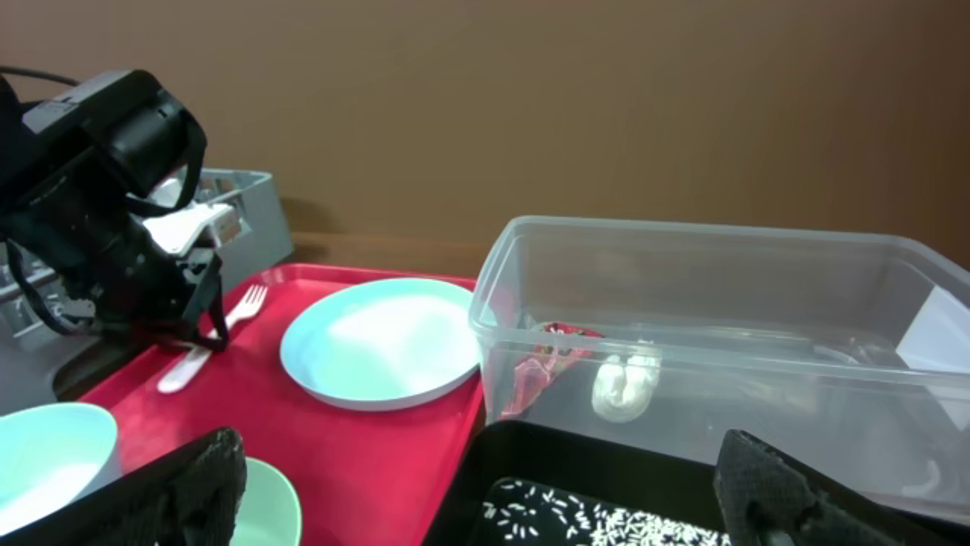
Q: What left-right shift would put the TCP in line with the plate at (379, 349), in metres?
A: left by 0.09
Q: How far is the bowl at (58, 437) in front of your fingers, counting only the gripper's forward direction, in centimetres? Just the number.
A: 17
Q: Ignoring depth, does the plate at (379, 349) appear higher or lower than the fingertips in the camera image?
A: higher
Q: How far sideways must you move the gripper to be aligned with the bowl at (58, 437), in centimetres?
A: left by 27
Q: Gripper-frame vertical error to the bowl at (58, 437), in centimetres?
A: down by 16
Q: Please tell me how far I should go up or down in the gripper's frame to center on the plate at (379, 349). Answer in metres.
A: down by 0.17
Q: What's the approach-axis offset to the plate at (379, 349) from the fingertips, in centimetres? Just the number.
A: 29
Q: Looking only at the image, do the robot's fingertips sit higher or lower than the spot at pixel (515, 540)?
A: higher
